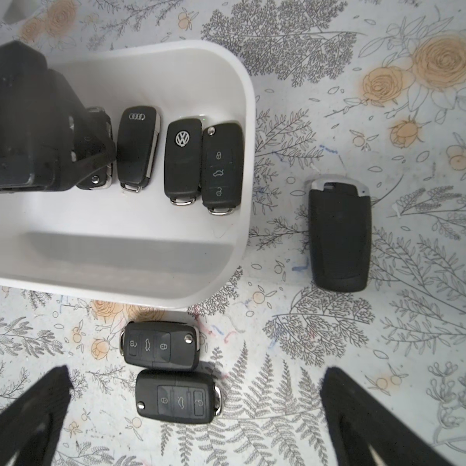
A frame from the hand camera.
Input: From the camera's view, which side of the Audi fob at x=138, y=147, right or left, is farther from the gripper?
Output: Left.
Input: Suppose the long black fob at x=340, y=238 gets nudged to the right in the picture; would it end up more centred?
Output: No.
Input: If a person looks straight into the lens, is the long black fob at x=340, y=238 on their right side relative to the VW fob at x=182, y=159?
Output: No.
Input: Scanning the photo from left to right, which object comes up first: the Audi fob at x=138, y=147 or the three-button fob at x=221, y=169?
Output: The Audi fob.
